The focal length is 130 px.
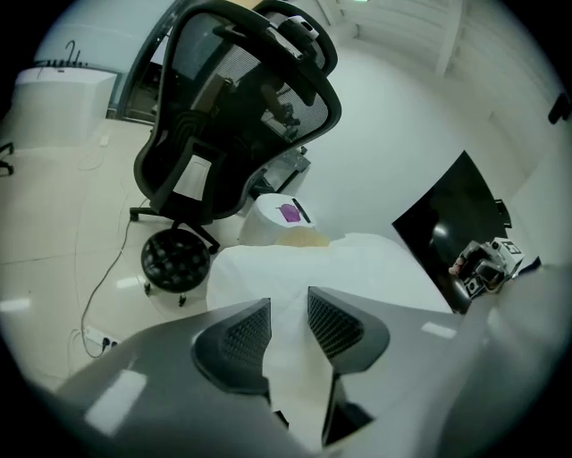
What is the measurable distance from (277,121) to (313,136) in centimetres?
11.8

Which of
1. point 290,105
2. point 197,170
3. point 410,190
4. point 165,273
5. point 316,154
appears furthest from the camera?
point 316,154

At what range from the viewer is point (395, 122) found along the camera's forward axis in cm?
88.5

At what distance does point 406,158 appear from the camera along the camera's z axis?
2.955 feet

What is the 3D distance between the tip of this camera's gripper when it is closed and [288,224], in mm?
845

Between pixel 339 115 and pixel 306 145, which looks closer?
pixel 339 115

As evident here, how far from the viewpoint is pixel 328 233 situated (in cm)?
131.8

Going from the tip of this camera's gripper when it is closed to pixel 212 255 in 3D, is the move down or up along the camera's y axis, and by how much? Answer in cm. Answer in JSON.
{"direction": "down", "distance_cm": 16.4}

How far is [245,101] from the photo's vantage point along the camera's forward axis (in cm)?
26.4

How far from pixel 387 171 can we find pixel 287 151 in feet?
3.553

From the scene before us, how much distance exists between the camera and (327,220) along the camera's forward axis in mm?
1312

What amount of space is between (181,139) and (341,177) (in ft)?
4.067

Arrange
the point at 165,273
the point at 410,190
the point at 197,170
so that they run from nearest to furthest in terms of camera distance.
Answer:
the point at 197,170 < the point at 165,273 < the point at 410,190

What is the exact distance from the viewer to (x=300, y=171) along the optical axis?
1.356m

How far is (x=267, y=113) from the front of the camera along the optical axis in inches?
11.81

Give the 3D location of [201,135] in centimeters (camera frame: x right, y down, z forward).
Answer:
(-26.0, -26.8, 32.0)

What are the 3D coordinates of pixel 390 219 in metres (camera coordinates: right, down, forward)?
(0.899, -0.045, 1.031)

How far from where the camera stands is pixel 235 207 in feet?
1.839

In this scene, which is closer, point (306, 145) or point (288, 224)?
point (288, 224)

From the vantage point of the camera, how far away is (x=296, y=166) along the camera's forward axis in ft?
4.073

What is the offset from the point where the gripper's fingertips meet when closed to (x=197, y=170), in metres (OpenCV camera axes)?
(-0.281, -0.218, 0.237)

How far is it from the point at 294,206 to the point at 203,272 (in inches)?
33.16

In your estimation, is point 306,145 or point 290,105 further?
point 306,145

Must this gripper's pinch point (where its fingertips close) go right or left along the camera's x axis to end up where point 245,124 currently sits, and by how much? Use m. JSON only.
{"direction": "left", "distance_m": 0.130}

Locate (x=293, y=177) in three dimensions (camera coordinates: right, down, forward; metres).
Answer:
(0.056, -0.515, 1.425)

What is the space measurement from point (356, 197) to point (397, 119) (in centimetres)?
89.7

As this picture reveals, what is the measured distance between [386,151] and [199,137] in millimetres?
1388
